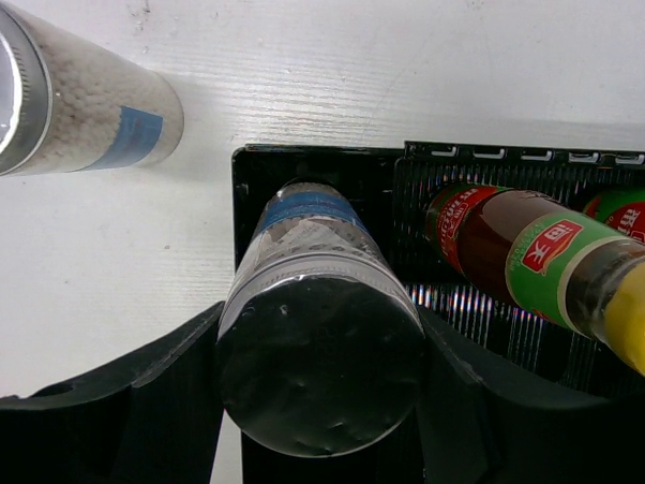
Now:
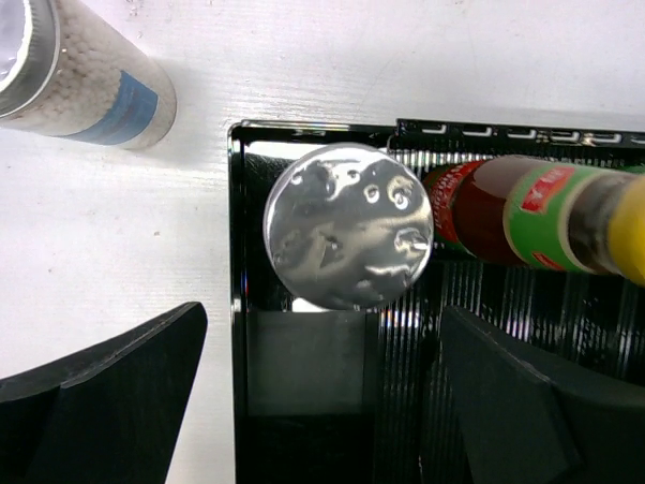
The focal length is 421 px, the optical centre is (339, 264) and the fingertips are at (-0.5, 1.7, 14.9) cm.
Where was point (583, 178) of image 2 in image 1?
[587, 243]
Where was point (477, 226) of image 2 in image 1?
[481, 263]
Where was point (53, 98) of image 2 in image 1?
[53, 143]
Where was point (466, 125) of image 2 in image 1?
[478, 146]
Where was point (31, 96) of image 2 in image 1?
[30, 151]
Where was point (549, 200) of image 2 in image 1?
[550, 261]
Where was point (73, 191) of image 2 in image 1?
[86, 206]
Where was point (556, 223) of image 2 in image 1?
[555, 288]
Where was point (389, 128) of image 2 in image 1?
[397, 150]
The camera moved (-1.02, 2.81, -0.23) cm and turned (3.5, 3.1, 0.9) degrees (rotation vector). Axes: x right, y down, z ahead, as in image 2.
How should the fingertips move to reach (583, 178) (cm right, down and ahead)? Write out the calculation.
Same point in image 1: (587, 243)
Lens distortion: small
Corrected for the turn = (587, 243) rotated by (-3.5, -3.1, -0.9) degrees = (557, 265)
Parallax in y = 265 - 178 = 87 px
Pixels from centre = 265 - 264 = 1 px
Depth = (focal length * move down - pixels from centre * move ahead) / parallax = (421 * 2.81 - 1 * (-0.23)) / 87 = (1183.01 - (-0.23)) / 87 = 1183.24 / 87 = 13.6 cm
Right of the camera = (x - centre x) * depth / focal length = (583 - 339) * 13.6 / 421 = 7.9 cm
Down from the camera = (y - centre y) * depth / focal length = (178 - 264) * 13.6 / 421 = -2.8 cm
Offset = (right, down, depth) - fingertips = (7.9, -2.8, 13.6) - (-0.5, 1.7, 14.9) = (8.4, -4.5, -1.3) cm
Between the fingers? no
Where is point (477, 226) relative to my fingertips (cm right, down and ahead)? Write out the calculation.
Same point in image 1: (481, 263)
Lens distortion: small
Corrected for the turn = (481, 263) rotated by (-3.5, -3.1, -0.9) degrees = (456, 287)
Parallax in y = 287 - 226 = 61 px
Pixels from centre = 287 - 264 = 23 px
Depth = (focal length * move down - pixels from centre * move ahead) / parallax = (421 * 2.81 - 23 * (-0.23)) / 61 = (1183.01 - (-5.29)) / 61 = 1188.3 / 61 = 19.5 cm
Right of the camera = (x - centre x) * depth / focal length = (477 - 339) * 19.5 / 421 = 6.4 cm
Down from the camera = (y - centre y) * depth / focal length = (226 - 264) * 19.5 / 421 = -1.8 cm
Offset = (right, down, depth) - fingertips = (6.4, -1.8, 19.5) - (-0.5, 1.7, 14.9) = (6.9, -3.5, 4.6) cm
Between the fingers? no
